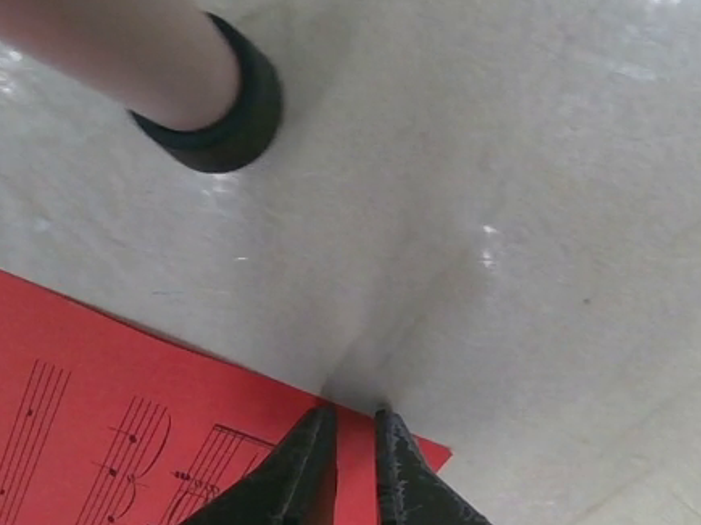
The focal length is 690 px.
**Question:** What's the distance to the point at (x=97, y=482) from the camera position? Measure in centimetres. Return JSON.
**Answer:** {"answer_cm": 15.4}

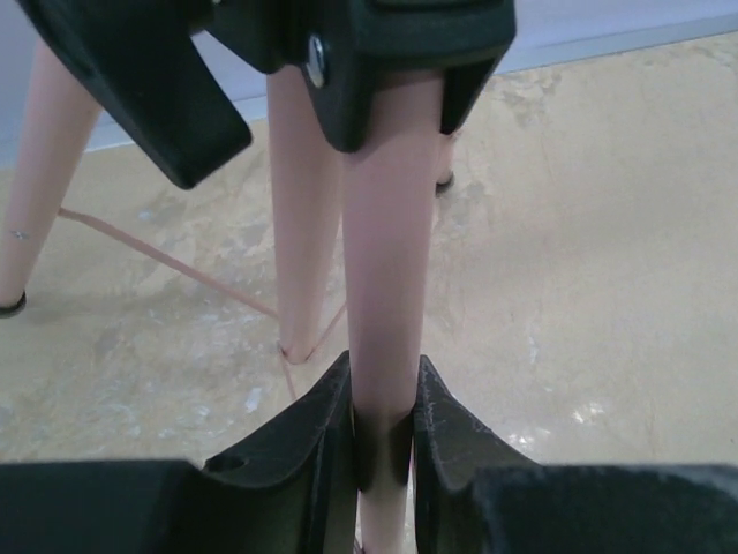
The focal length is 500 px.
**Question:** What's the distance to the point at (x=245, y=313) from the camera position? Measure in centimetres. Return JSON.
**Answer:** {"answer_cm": 33.3}

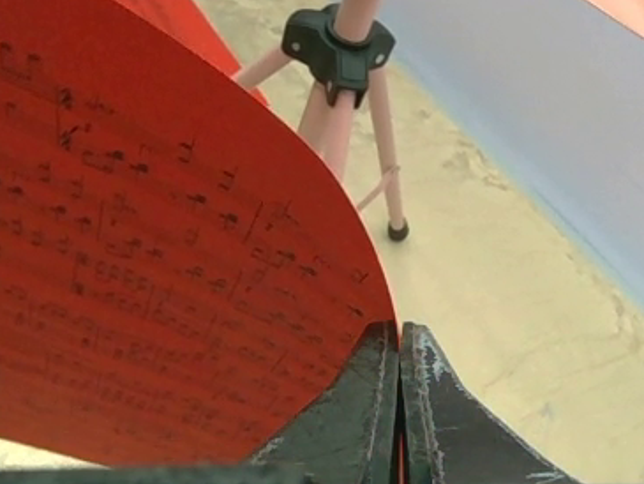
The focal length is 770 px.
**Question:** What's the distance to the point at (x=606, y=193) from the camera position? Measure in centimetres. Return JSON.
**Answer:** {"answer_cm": 77.7}

